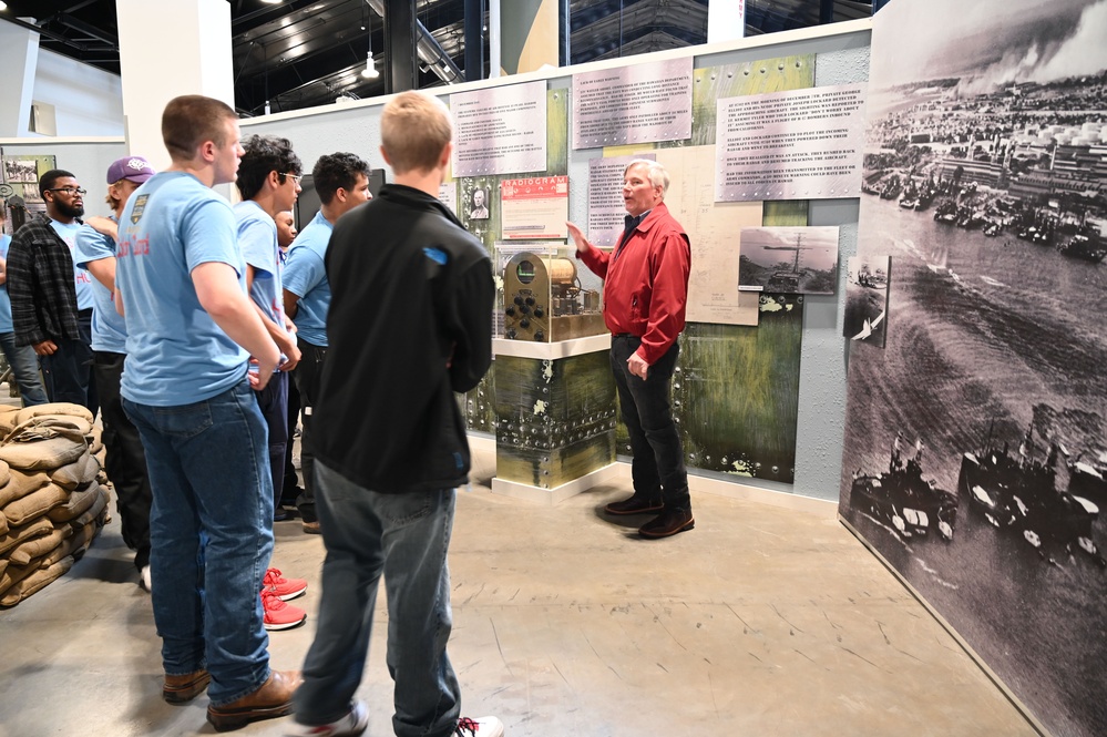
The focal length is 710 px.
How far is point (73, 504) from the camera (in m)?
3.172
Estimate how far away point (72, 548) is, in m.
3.215
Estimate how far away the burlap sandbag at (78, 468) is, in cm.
315.6
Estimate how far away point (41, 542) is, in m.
2.893
